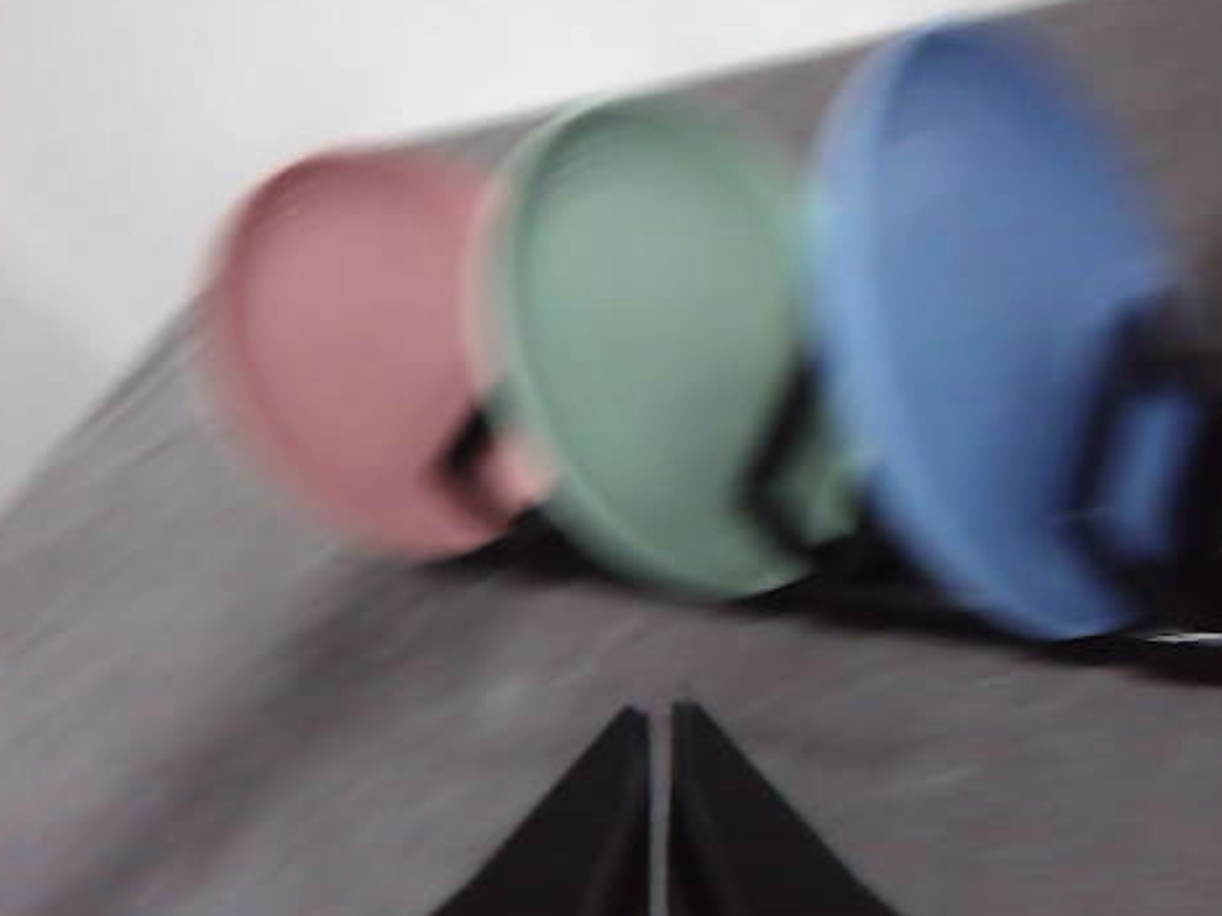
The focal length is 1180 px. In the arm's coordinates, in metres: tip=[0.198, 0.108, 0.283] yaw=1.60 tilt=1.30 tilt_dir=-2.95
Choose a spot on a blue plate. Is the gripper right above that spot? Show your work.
Blue plate: at (987, 320)
Where the gripper would land: below the picture
Error right in the picture ≈ 0.045 m
Error up in the picture ≈ 0.260 m
Picture right, in the arm's axes = (cos(yaw), sin(yaw)) = (cos(1.60), sin(1.60)) = (-0.029, 1.000)
Picture up, in the arm's axes = (-sin(yaw), cos(yaw)) = (-1.000, -0.029)
Move = error right × picture right + error up × picture up = 0.045 × (-0.029, 1.000) + 0.260 × (-1.000, -0.029) = (-0.261, 0.037) m
New position = tip + move = (0.198, 0.108) + (-0.261, 0.037) = (-0.063, 0.145) m
Length of the move = √((-0.261)² + 0.037²) = 0.264 m
Lined up (within 0.02 m)? 0.264 ≥ 0.02, so no
